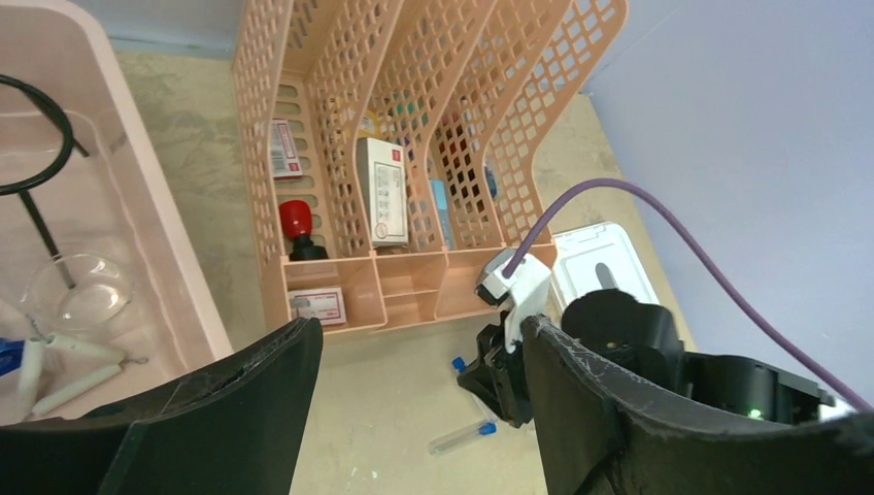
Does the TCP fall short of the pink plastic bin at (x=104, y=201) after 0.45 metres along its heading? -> Nope.
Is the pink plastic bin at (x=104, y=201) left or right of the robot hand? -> Left.
